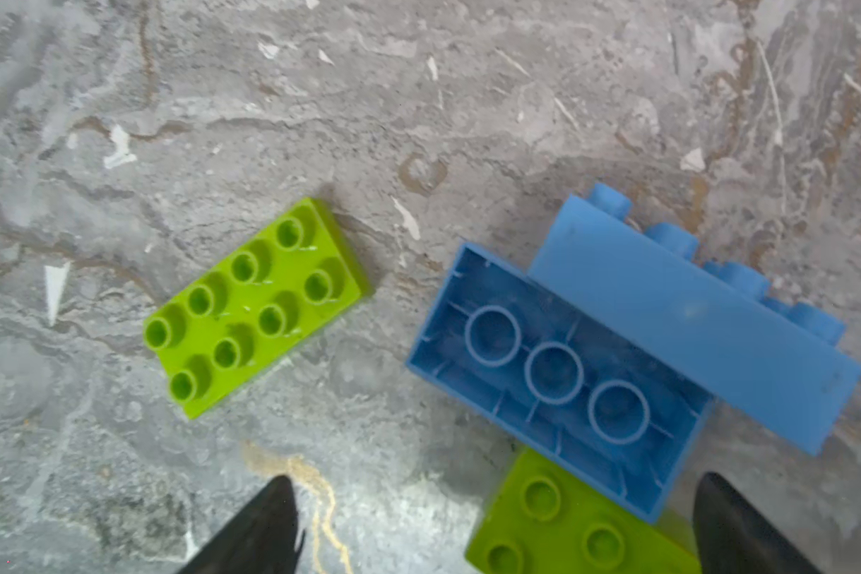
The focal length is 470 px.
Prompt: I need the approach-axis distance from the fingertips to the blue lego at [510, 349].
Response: 2.6 centimetres

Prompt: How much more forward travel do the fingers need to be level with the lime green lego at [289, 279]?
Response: 5.5 centimetres

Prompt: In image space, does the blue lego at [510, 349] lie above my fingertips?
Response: yes

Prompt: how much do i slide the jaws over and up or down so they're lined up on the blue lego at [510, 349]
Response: right 0.2 centimetres, then up 1.5 centimetres

